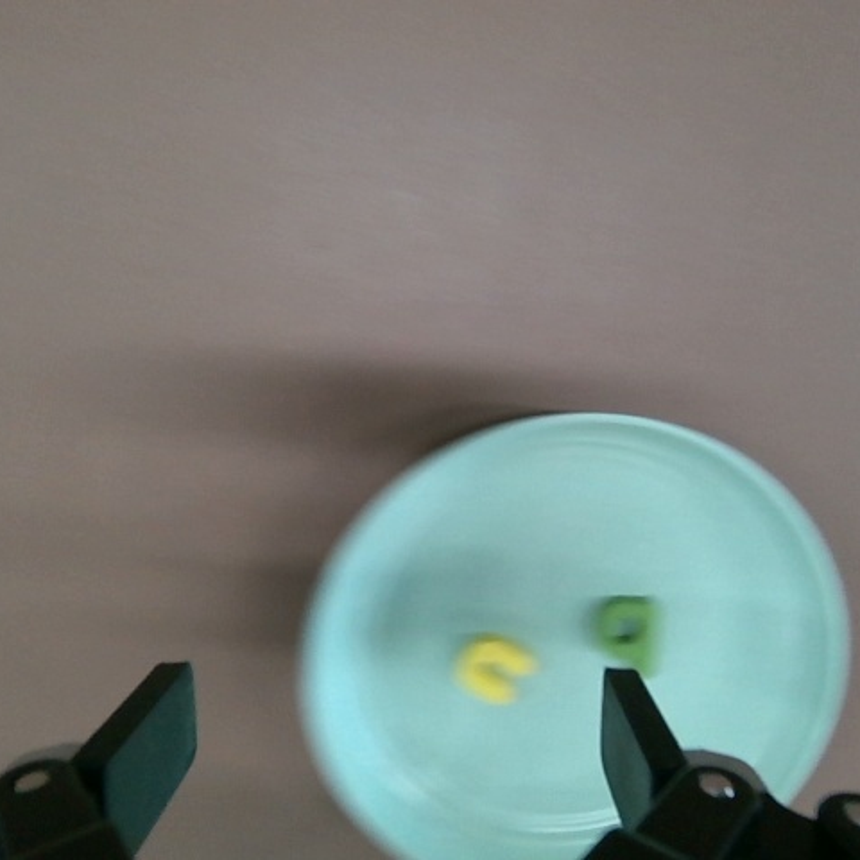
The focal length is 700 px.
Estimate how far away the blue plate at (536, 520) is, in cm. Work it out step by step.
Physical span ≈ 20.0 cm
Opposite edges: (304, 706), (832, 560)
Span in the image = √((832 - 304)² + (706 - 560)²) = 548 px
Distance = focal length · physical span / span in the image = 700 · 20.0 / 548 = 25.5 cm
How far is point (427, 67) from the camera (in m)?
0.240
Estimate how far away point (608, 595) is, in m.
0.269
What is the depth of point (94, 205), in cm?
24.5
